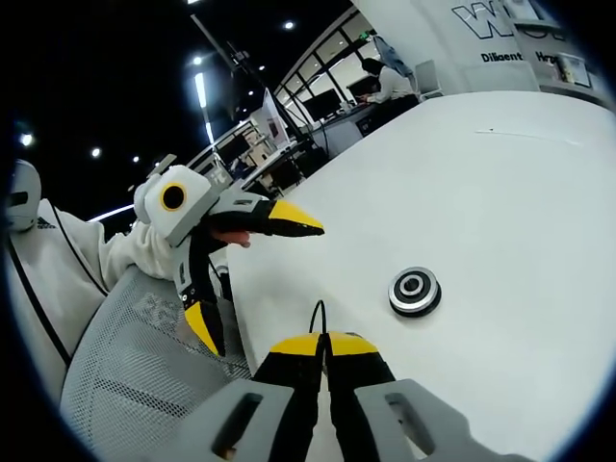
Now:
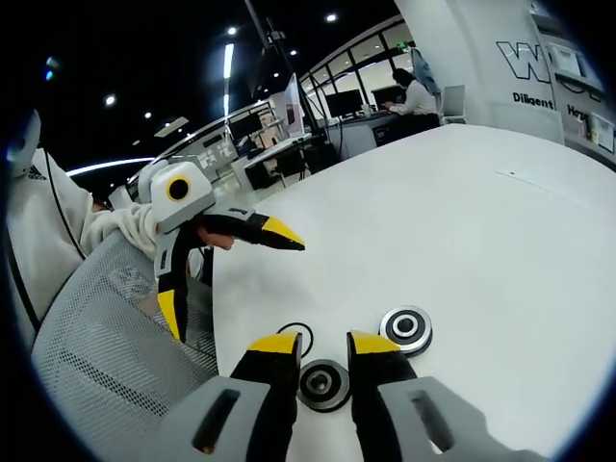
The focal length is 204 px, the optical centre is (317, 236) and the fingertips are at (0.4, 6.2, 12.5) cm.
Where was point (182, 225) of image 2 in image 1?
[191, 232]
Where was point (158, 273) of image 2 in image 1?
[180, 290]
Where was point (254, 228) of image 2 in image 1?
[262, 220]
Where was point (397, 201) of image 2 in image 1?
[388, 181]
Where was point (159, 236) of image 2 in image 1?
[172, 251]
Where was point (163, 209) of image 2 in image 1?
[165, 222]
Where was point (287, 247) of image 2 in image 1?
[303, 234]
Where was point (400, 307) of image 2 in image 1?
[406, 270]
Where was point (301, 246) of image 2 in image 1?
[319, 230]
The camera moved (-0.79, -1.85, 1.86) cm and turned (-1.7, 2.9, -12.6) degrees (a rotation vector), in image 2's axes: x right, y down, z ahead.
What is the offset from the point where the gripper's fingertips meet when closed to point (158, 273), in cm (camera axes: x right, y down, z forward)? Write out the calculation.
Same point in image 1: (180, 290)
Lens distortion: too large to triangulate
Depth ≈ 15.8 cm
Right of the camera ≈ -16.1 cm
Down from the camera ≈ 3.8 cm
Offset = (right, down, depth) - fingertips = (-16.1, 3.8, 15.8) - (0.4, 6.2, 12.5) = (-16.5, -2.4, 3.3) cm
Between the fingers? no
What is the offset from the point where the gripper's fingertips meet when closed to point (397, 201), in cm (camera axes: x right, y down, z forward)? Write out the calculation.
Same point in image 1: (388, 181)
Lens distortion: too large to triangulate
Depth ≈ 31.9 cm
Right of the camera ≈ 13.3 cm
Down from the camera ≈ -5.8 cm
Offset = (right, down, depth) - fingertips = (13.3, -5.8, 31.9) - (0.4, 6.2, 12.5) = (12.9, -12.0, 19.4) cm
Between the fingers? no
